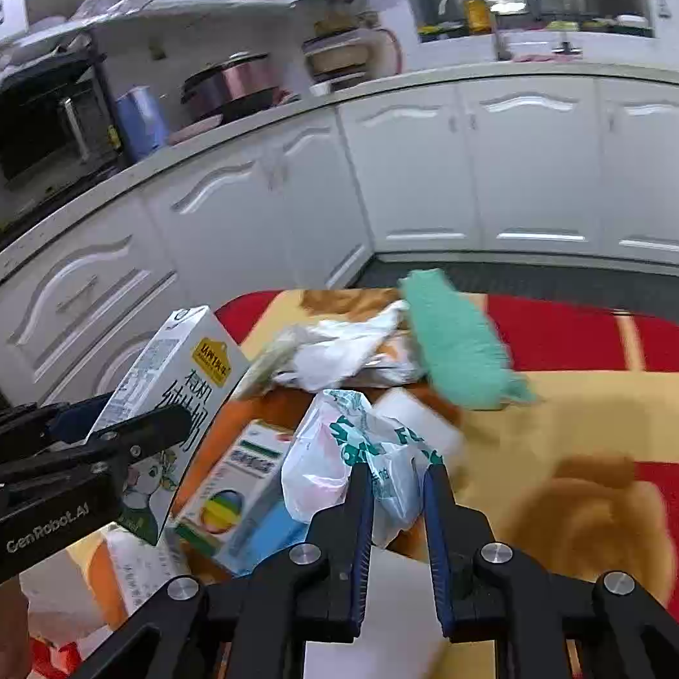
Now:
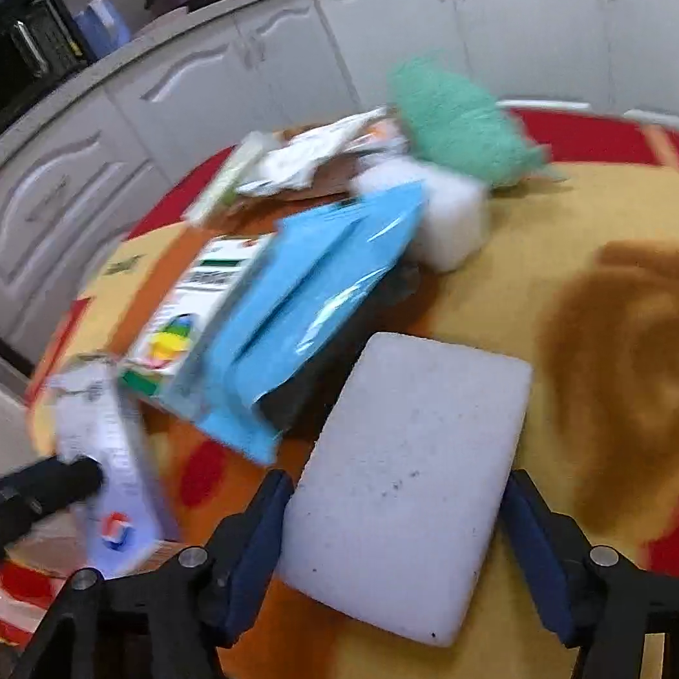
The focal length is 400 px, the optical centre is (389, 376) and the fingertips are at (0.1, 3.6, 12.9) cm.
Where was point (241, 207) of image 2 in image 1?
[274, 389]
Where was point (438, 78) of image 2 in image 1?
[443, 299]
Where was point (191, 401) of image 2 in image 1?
[237, 562]
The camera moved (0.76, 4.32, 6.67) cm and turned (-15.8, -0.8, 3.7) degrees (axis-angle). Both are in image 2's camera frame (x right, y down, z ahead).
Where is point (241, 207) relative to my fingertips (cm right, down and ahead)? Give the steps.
Match in image 1: (274, 389)
Lens distortion: too large to triangulate
Depth by eye ≈ 23.3 cm
Right of the camera ≈ -9.7 cm
Down from the camera ≈ -11.1 cm
From the fingertips = (right, down, depth) - fingertips = (-9.7, -11.1, 23.3) - (0.1, 3.6, 12.9) = (-9.8, -14.7, 10.4) cm
Would the fingertips close on that exact spot? no
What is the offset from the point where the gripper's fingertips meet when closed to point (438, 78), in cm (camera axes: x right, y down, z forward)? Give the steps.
Match in image 1: (443, 299)
Lens distortion: too large to triangulate
Depth by eye ≈ 18.2 cm
Right of the camera ≈ 2.9 cm
Down from the camera ≈ -17.2 cm
From the fingertips = (right, down, depth) - fingertips = (2.9, -17.2, 18.2) - (0.1, 3.6, 12.9) = (2.8, -20.8, 5.3) cm
Would the fingertips close on that exact spot? no
